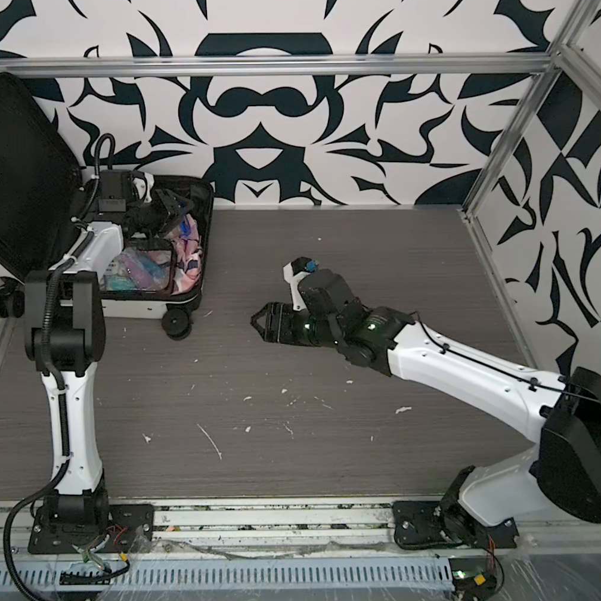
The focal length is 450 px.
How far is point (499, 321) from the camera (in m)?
1.035
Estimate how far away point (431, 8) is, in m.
0.889
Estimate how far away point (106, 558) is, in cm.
71.8
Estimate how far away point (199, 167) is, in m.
1.181
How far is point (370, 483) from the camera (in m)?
0.808
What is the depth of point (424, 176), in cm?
121.4
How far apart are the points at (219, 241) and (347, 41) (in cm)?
55.8
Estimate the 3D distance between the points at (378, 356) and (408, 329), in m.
0.052
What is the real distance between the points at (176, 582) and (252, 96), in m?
0.943
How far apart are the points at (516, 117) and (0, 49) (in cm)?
115.7
